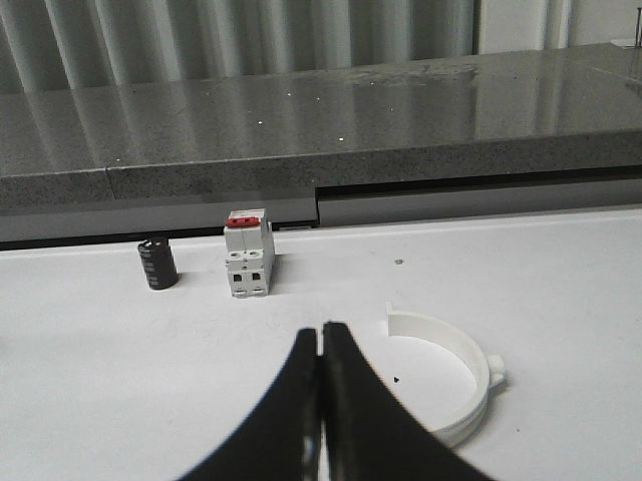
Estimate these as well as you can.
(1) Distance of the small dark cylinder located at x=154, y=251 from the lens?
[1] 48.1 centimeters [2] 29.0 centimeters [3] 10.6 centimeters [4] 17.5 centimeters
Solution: [1] 48.1 centimeters
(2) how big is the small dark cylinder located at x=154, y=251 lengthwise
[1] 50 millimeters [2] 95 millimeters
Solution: [1] 50 millimeters
